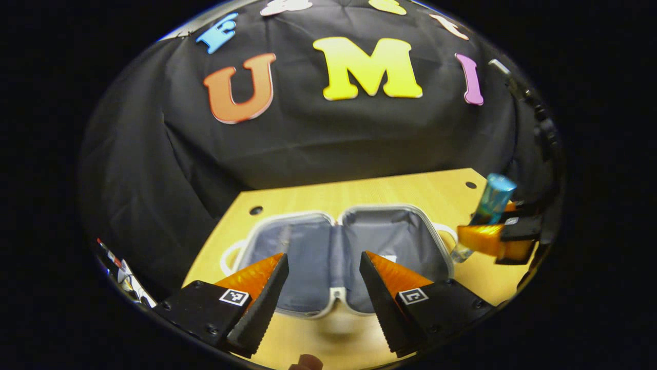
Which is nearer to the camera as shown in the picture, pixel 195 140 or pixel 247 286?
pixel 247 286

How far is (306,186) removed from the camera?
60.3cm

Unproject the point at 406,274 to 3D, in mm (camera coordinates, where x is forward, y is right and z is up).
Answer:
(93, 58, -73)

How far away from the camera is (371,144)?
513mm

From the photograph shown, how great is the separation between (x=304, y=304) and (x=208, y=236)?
2.118 feet

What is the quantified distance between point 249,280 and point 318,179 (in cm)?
51.4

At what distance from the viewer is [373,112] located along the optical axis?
1.481 feet

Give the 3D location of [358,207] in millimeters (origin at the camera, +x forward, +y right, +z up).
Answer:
(376, 72, -55)

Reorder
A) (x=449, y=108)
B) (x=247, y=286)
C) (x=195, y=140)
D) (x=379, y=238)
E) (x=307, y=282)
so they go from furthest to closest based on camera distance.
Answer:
(x=195, y=140), (x=449, y=108), (x=379, y=238), (x=307, y=282), (x=247, y=286)

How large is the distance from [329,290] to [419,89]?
2.176 feet

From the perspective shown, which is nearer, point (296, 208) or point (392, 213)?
point (392, 213)

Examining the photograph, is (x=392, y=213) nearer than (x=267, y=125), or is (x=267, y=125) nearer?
(x=392, y=213)

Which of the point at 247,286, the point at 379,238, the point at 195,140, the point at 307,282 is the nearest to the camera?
the point at 247,286

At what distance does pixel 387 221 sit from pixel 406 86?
19.14 inches

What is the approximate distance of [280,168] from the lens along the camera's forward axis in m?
0.561

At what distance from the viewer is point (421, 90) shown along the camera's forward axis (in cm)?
39.0

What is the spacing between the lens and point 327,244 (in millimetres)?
305

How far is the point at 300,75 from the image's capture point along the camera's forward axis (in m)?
0.387

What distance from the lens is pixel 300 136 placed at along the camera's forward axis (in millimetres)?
498

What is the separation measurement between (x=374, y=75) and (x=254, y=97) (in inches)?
15.48

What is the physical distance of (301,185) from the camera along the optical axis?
23.73 inches

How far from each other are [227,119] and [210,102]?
0.415 ft

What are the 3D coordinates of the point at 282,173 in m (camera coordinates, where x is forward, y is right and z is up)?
(0.571, -0.163, 0.056)
